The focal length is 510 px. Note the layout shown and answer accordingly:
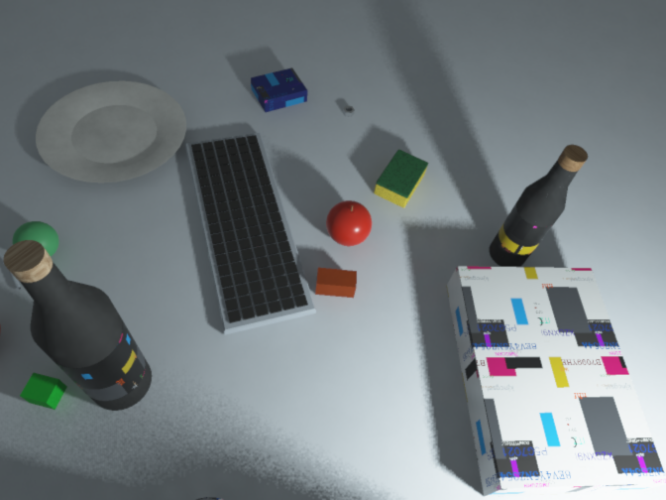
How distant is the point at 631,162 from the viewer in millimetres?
969

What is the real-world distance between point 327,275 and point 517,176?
0.423 meters

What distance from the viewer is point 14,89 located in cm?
92.9

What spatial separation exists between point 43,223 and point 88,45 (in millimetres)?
468

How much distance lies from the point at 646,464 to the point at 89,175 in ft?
2.865

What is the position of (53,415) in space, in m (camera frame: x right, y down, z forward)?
(-0.343, 0.202, 0.635)

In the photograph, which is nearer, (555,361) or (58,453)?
(58,453)

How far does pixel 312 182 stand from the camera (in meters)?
0.873

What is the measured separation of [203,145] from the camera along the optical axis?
0.874 m

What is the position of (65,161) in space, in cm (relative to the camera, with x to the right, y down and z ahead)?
(-43.1, -14.3, 83.6)

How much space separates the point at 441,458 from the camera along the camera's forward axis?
0.646m

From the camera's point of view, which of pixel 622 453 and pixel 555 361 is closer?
pixel 622 453

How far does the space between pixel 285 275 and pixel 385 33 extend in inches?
25.74

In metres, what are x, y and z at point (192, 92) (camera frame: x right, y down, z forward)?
(-0.262, -0.294, 0.965)

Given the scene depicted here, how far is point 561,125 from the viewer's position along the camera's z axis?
3.308ft

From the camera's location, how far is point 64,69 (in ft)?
3.176

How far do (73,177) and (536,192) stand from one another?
69.5cm

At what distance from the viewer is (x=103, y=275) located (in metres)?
0.744

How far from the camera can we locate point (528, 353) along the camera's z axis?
2.197 ft

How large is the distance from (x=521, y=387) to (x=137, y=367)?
0.469 metres
